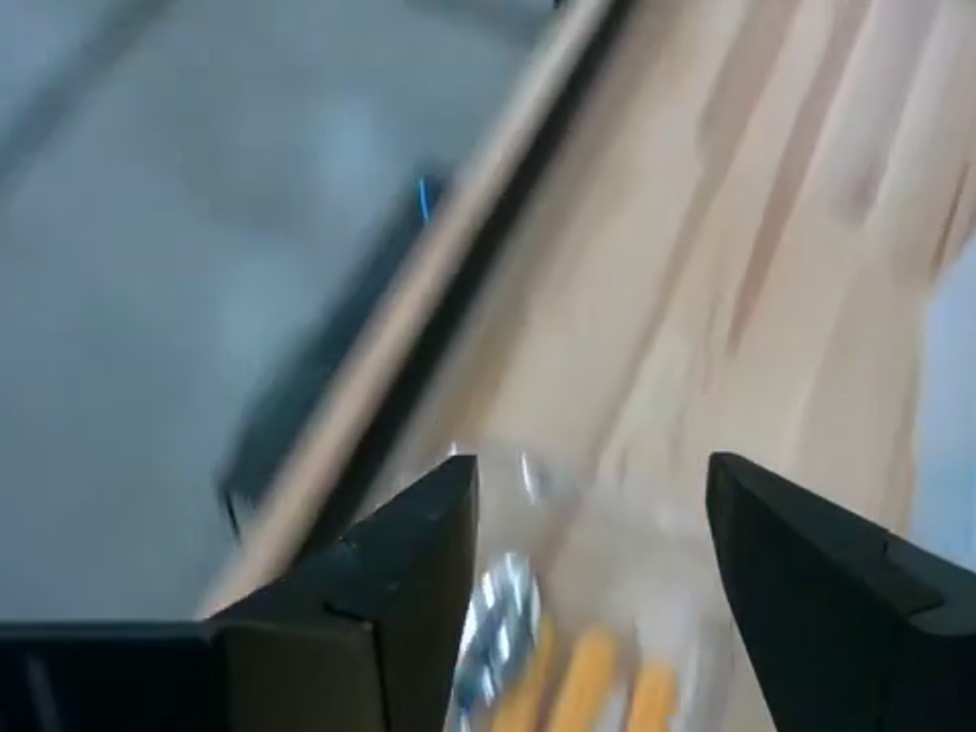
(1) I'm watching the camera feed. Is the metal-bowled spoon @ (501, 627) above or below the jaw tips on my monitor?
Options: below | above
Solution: below
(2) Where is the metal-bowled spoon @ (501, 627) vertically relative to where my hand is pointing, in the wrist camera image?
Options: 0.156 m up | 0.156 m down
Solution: 0.156 m down
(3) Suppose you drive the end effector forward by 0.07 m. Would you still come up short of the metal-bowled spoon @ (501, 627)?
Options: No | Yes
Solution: Yes
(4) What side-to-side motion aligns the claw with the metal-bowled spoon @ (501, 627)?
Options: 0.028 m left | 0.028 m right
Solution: 0.028 m left
